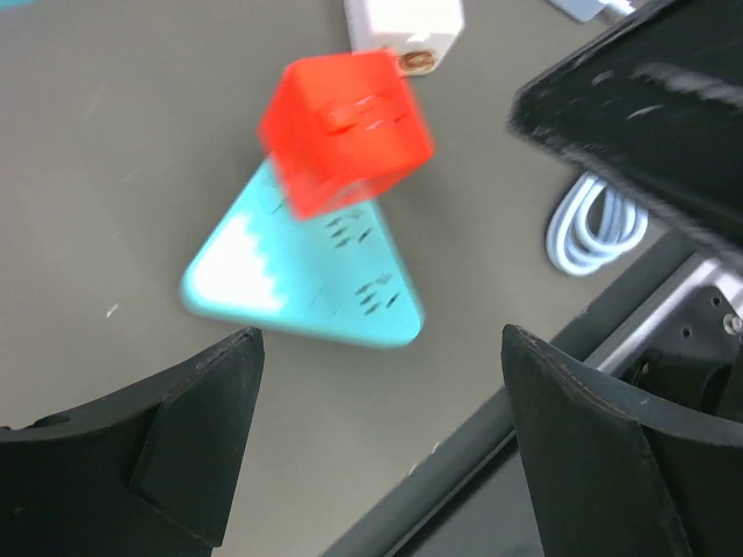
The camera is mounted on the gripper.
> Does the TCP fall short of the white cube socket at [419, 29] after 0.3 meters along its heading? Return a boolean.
false
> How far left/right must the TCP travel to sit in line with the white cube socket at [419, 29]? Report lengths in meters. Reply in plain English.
0.021 meters right, approximately.
